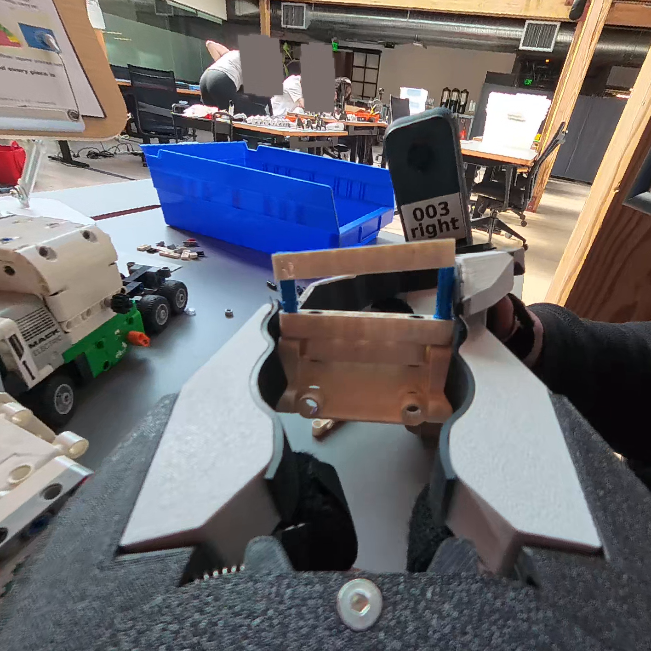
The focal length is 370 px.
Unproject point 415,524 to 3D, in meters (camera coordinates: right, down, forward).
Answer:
(0.048, 0.103, 0.182)

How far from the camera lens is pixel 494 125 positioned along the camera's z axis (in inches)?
139.26

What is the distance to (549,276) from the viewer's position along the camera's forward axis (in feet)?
8.863

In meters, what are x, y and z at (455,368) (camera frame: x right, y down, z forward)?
(0.037, 0.012, 0.099)

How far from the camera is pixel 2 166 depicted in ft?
11.048

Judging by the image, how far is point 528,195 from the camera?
9.736 ft

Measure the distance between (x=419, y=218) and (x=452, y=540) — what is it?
22.0cm

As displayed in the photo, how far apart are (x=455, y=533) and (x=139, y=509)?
59 millimetres

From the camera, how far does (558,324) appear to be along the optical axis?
25.7cm

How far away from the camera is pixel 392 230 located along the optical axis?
2.696m

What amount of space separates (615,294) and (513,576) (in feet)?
2.553

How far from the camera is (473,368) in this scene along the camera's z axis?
0.096m

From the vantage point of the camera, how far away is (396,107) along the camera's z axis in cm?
315.5

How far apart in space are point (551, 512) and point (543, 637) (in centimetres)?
2.3

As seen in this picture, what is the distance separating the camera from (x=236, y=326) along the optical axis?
0.351m

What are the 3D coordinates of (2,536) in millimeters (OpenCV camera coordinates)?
(-97, 65, 122)

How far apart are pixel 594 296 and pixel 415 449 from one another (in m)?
0.637

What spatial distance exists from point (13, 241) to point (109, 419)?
0.111m
